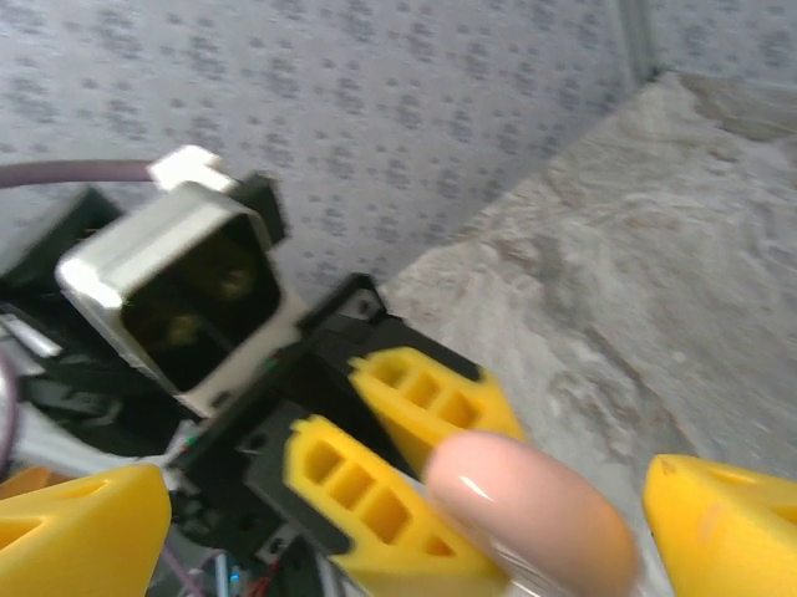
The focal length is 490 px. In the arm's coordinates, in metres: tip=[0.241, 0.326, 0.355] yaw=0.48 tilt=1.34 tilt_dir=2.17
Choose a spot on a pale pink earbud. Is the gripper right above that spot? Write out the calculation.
Pale pink earbud: at (546, 525)
Going straight down, the gripper lands at: (448, 523)
Error right in the picture ≈ 0.021 m
Error up in the picture ≈ -0.007 m
Picture right, in the arm's axes = (cos(yaw), sin(yaw)) = (cos(0.48), sin(0.48)) = (0.887, 0.462)
Picture up, in the arm's axes = (-sin(yaw), cos(yaw)) = (-0.462, 0.887)
Move = error right * picture right + error up * picture up = 0.021 * (0.887, 0.462) + (-0.007) * (-0.462, 0.887) = (0.022, 0.003) m
Goal = tip + move = (0.241, 0.326) + (0.022, 0.003) = (0.263, 0.329) m
Length of the move = sqrt(0.022^2 + 0.003^2) = 0.022 m
Lined up (within 0.02 m)? 0.022 >= 0.02, so no
